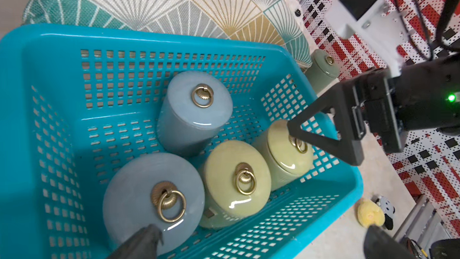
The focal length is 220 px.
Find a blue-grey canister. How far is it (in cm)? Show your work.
Location: (196, 110)
Opposite edges: (162, 104), (223, 124)
Size in the image = √((223 − 162)² + (124 − 104)²) = 64 px
Actual size ≈ 7.3 cm
Distance from the camera = focal length × actual size / size in the image = 220 × 7.3 / 64 = 25.1 cm
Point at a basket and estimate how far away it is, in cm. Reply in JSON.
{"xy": [78, 93], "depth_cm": 23.8}
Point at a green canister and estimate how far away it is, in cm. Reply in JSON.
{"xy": [323, 72], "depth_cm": 48.6}
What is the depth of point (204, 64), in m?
0.31
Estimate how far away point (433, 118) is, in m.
0.18
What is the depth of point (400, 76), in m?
0.19
